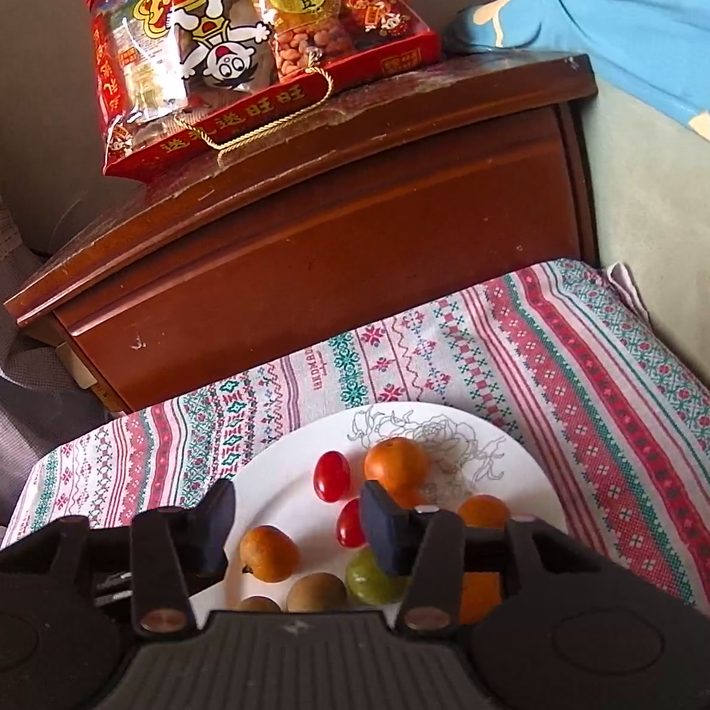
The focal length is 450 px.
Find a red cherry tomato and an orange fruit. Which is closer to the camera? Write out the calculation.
Red cherry tomato: at (332, 472), depth ≈ 24.5 cm
Orange fruit: at (269, 553), depth ≈ 21.2 cm
Depths: 21.2 < 24.5
Closer: orange fruit
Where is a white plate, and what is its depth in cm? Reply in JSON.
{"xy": [472, 456], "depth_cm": 22.2}
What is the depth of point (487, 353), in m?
0.281
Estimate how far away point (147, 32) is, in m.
0.356
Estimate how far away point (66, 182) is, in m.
0.661
